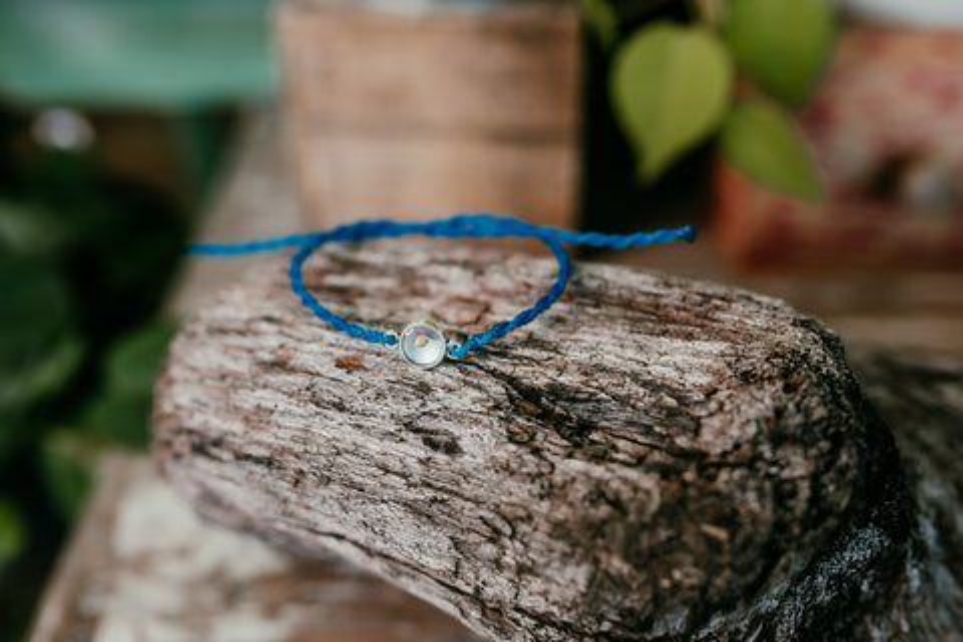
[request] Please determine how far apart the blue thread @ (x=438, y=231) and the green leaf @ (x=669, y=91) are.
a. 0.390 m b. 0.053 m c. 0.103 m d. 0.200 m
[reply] c
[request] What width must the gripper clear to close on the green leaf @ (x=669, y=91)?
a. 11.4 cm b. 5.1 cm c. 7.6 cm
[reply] b
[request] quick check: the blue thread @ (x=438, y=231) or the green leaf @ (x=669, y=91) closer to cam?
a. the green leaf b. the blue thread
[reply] b
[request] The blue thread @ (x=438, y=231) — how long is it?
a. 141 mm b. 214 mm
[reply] a
